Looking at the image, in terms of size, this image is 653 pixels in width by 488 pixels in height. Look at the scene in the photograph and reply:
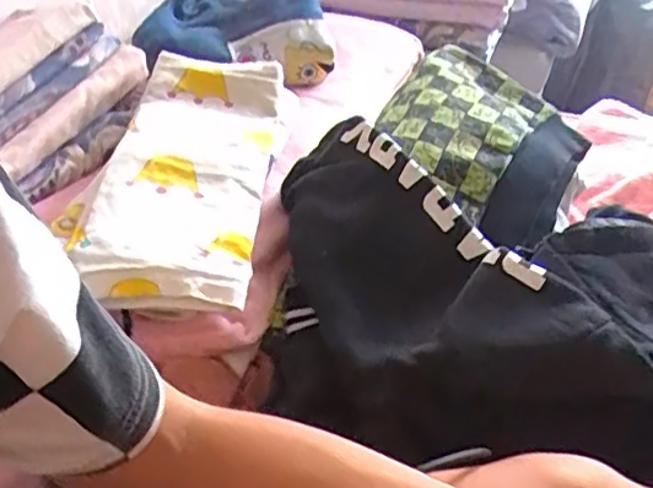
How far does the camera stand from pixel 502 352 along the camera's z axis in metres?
0.444

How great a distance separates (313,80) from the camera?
2.725 ft

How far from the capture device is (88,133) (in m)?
0.660

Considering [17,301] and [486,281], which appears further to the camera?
[486,281]

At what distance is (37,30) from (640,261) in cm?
54.8

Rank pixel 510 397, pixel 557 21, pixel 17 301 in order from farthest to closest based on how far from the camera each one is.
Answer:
pixel 557 21 → pixel 510 397 → pixel 17 301

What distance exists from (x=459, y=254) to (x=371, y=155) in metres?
0.117

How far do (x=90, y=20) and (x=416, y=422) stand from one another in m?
0.487

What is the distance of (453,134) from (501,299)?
0.181m

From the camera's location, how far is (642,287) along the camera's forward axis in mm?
501

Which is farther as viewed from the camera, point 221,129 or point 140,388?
point 221,129

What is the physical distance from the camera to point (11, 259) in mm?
252

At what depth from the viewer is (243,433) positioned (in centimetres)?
33.2

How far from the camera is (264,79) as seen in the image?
681 millimetres

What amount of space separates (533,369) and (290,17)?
560 mm

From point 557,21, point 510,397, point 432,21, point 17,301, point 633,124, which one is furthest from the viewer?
point 557,21

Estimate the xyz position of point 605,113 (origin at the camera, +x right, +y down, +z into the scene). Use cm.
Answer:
(39.3, -18.4, 98.4)

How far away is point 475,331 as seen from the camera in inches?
18.10

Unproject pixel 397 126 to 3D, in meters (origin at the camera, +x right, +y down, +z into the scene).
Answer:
(0.063, -0.105, 0.626)

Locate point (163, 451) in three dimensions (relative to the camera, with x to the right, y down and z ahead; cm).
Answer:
(-7.7, 9.8, 33.0)

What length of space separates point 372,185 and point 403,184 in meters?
0.028

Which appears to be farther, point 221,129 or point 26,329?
point 221,129

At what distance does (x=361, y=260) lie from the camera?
533 millimetres
